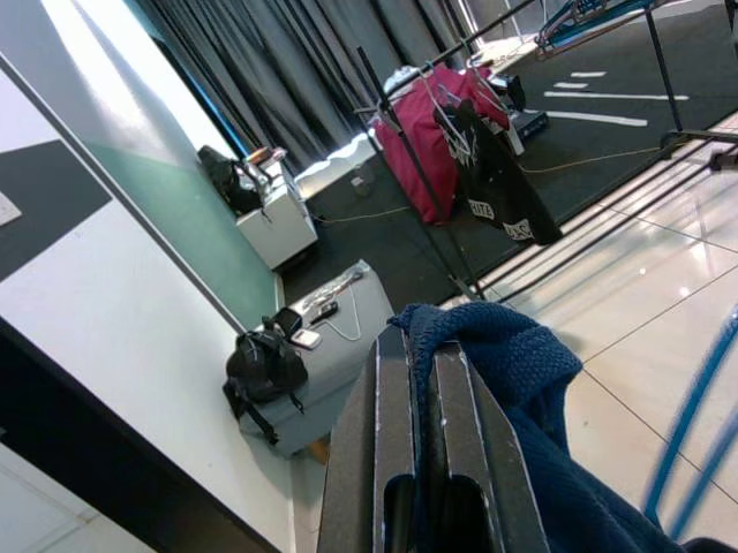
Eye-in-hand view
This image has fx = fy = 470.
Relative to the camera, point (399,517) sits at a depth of 61 mm.
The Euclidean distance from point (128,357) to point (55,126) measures 821 mm.
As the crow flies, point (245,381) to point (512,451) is 1245 mm.
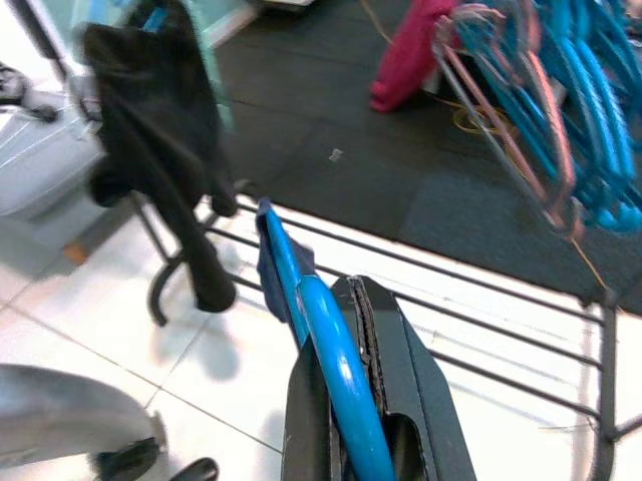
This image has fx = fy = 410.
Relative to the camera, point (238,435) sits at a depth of 915 mm.
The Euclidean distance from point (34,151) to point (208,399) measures 775 mm.
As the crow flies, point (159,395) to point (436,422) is 1056 mm.
